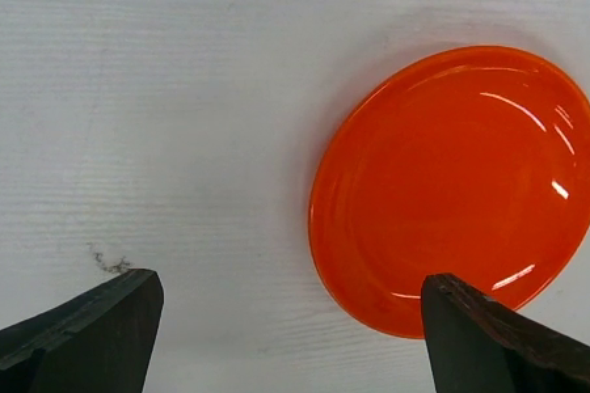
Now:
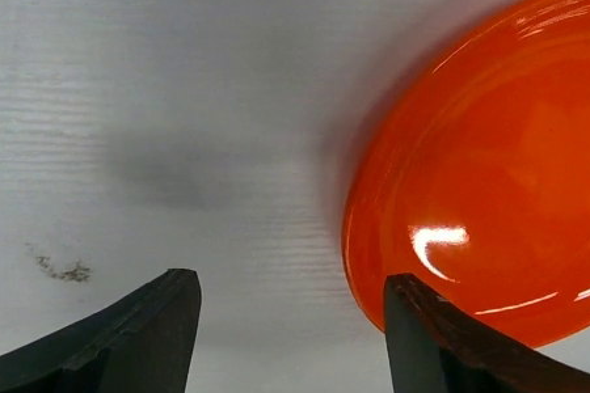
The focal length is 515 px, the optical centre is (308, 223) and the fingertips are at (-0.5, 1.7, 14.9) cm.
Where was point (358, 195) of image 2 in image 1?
[317, 204]
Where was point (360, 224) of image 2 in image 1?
[321, 228]
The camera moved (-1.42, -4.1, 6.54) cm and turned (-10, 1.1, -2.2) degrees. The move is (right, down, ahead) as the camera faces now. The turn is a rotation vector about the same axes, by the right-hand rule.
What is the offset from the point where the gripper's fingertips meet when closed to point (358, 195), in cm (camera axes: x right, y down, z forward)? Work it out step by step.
Match in image 1: (317, 204)
Lens distortion: small
With the camera's turn undone = (317, 204) rotated by (10, -1.1, 2.2) degrees = (310, 113)
Disparity in y = 113 - 195 = -82 px
Pixels from centre = 113 - 223 = -110 px
Depth = (focal length · move down - pixels from centre · move ahead) / disparity = (515 · (-4.1) - (-110) · 6.54) / (-82) = (-2111.5 - (-719.4)) / (-82) = -1392.1 / (-82) = 17.0 cm
Right of the camera = (x - centre x) · depth / focal length = (358 - 308) · 17.0 / 515 = 1.7 cm
Down from the camera = (y - centre y) · depth / focal length = (195 - 223) · 17.0 / 515 = -0.9 cm
From the fingertips = (right, down, depth) - fingertips = (1.7, -0.9, 17.0) - (-0.5, 1.7, 14.9) = (2.2, -2.6, 2.1) cm
Between the fingers? no
